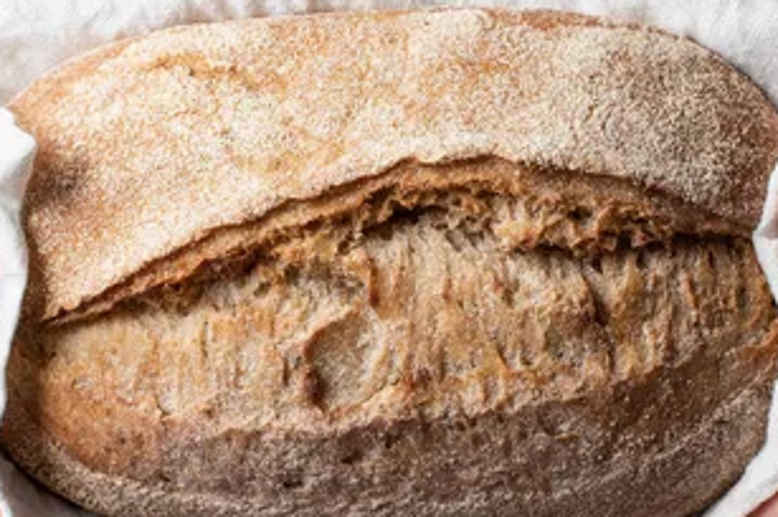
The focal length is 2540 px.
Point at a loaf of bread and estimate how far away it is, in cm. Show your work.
Pixel: (396, 277)
Endpoints: (31, 292), (753, 269)
Apparent size = sqrt((753 - 31)^2 + (292 - 269)^2) = 722 px
True size: about 17.0 cm
Distance = focal length * true size / apparent size = 2540 * 17.0 / 722 = 59.8 cm
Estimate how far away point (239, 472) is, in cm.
60.4
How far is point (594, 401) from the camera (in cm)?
59.8
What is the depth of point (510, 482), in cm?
61.3
